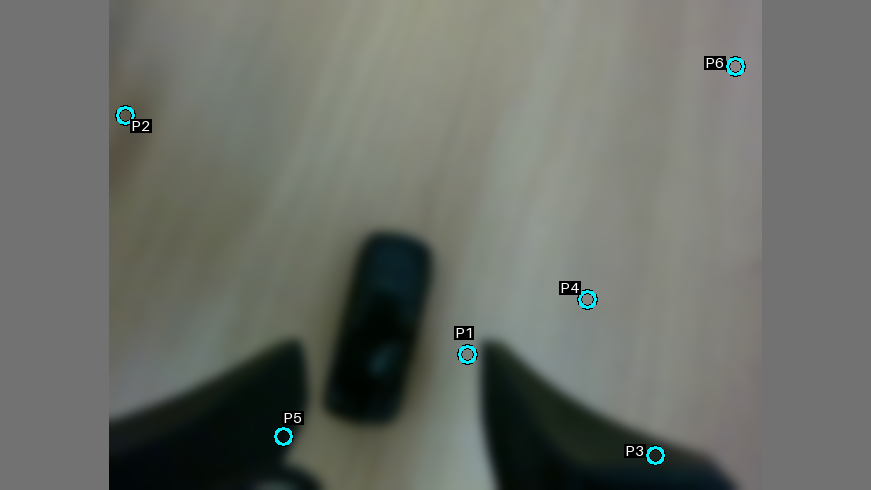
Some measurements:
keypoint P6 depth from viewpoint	20.3 centimeters
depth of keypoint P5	10.7 centimeters
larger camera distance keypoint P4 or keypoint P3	Keypoint P4
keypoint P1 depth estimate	15.6 centimeters
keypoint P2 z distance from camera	14.9 centimeters
